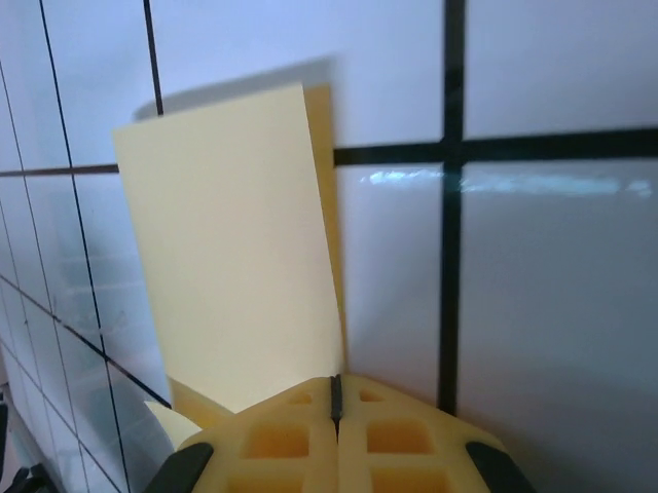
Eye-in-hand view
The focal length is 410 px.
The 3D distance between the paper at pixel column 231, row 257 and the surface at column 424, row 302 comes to 60mm.
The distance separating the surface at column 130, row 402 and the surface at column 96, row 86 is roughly 151mm.
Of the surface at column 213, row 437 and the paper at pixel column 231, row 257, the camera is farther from the paper at pixel column 231, row 257.
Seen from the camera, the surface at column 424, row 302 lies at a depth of 77mm.
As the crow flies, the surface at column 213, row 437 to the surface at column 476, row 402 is 46mm.
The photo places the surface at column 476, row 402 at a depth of 73mm.
